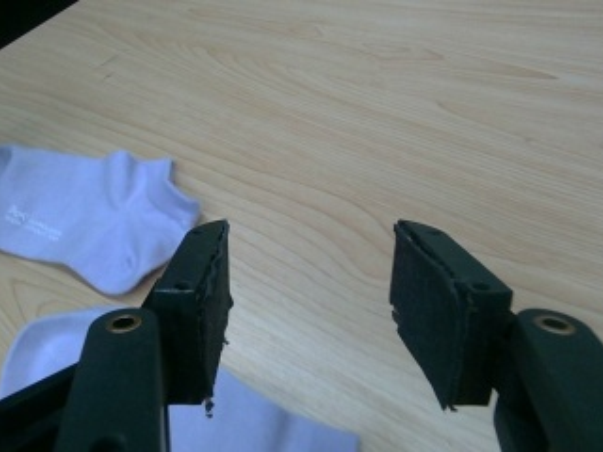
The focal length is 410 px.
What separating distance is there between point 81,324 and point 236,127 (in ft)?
0.51

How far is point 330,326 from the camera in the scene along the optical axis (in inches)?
7.22

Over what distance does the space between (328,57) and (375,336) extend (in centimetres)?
22.3

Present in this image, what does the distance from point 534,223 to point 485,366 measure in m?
0.15

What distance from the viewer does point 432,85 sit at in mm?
279

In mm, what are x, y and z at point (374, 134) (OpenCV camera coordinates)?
(44, -56, 256)

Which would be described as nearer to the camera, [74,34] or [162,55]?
[162,55]

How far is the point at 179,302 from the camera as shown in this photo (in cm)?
7.1

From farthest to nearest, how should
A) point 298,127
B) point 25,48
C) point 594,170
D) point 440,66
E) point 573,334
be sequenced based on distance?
point 25,48 > point 440,66 > point 298,127 > point 594,170 > point 573,334

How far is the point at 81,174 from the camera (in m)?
0.26

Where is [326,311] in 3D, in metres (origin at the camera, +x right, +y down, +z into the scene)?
(0.011, 0.039, 0.188)

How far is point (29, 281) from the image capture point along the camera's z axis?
0.22 m

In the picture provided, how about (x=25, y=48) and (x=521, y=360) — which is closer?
(x=521, y=360)

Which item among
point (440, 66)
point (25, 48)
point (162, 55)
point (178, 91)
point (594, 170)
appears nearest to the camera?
point (594, 170)

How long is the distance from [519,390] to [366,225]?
15.0cm

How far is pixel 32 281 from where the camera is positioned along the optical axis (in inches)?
8.56

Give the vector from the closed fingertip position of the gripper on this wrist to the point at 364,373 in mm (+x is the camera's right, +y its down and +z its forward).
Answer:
(24, 54, 57)

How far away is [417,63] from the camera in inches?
11.64

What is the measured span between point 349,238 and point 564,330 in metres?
0.14

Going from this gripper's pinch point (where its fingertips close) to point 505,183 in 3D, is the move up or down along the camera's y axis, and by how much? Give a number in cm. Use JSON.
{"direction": "up", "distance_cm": 2.9}

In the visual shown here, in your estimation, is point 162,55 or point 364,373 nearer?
point 364,373

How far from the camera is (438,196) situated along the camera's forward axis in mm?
221

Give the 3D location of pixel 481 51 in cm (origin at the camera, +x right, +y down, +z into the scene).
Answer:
(12.6, -12.3, 29.5)

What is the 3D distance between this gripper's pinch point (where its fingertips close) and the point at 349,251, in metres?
0.10

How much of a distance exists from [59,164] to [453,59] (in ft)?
0.93

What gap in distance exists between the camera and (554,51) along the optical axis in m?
0.28

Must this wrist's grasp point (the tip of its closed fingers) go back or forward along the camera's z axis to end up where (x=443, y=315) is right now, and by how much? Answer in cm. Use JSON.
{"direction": "back", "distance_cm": 3.5}
